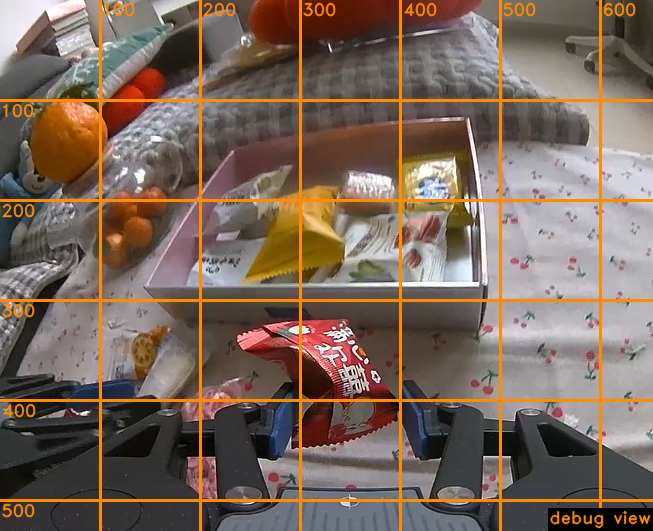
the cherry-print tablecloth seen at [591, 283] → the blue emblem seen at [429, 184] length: 14.5 centimetres.
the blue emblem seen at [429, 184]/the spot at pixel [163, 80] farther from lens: The spot at pixel [163, 80].
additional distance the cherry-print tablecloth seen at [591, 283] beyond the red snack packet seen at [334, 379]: 8.2 centimetres.
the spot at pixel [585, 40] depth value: 112.9 centimetres.
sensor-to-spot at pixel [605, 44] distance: 102.8 centimetres.
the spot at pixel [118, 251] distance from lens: 38.0 centimetres.
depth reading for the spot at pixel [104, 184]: 34.8 centimetres.
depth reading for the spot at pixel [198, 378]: 25.1 centimetres.
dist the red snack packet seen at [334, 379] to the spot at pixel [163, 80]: 89.0 centimetres.
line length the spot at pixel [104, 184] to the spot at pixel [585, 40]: 191.9 centimetres.
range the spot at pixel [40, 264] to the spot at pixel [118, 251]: 22.5 centimetres.
